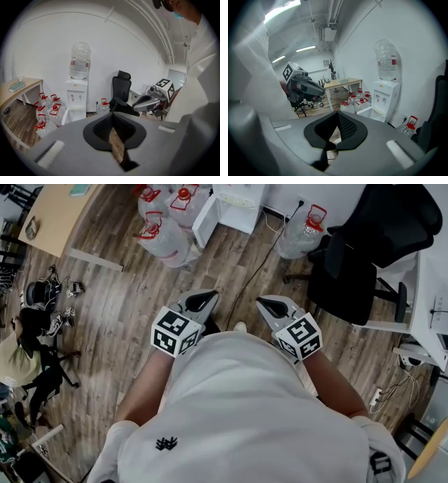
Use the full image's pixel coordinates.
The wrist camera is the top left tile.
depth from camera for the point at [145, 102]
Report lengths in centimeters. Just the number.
16.7
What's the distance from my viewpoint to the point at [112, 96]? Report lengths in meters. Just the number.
1.254
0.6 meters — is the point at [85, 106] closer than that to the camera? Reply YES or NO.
NO
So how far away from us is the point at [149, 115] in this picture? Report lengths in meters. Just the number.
1.505
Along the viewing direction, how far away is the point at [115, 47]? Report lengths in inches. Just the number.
34.7
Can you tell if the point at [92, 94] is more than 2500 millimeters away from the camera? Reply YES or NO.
NO
